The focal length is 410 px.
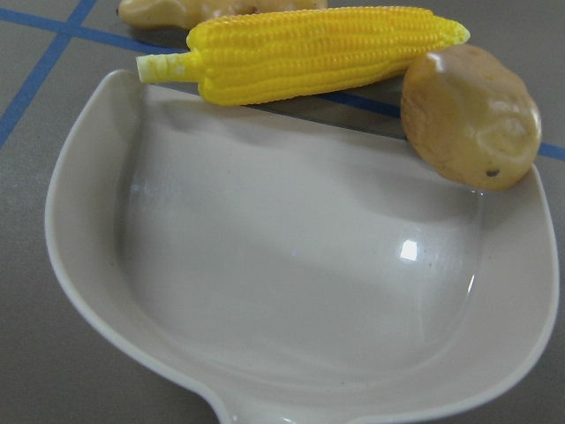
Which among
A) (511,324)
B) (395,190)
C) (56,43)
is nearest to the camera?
(511,324)

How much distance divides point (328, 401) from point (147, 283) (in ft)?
0.332

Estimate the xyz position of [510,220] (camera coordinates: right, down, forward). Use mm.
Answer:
(126, 3, 227)

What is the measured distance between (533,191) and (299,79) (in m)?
0.144

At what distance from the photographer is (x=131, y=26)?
0.900 feet

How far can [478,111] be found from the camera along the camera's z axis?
0.201 m

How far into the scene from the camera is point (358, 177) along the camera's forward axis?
240mm

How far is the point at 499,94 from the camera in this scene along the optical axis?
0.658 ft

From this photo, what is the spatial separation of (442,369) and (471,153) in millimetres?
107

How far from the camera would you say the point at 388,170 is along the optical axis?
0.801 ft

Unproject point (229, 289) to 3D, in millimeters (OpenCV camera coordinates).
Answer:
(-27, 37, 205)

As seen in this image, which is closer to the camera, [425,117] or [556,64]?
[425,117]

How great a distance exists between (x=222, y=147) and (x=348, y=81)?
0.083 meters

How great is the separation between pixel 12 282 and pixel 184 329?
0.282ft

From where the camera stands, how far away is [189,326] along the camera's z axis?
195 mm

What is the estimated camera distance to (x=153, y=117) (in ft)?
0.796

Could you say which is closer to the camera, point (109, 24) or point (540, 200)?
point (540, 200)

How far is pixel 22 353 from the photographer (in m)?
0.183

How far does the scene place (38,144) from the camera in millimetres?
229

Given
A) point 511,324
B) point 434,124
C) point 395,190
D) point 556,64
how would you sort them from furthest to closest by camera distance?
point 556,64, point 395,190, point 434,124, point 511,324

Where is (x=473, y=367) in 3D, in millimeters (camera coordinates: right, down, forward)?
(88, 71, 189)

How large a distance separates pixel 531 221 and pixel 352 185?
0.097 meters

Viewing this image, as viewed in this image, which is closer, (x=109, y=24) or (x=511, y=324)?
(x=511, y=324)
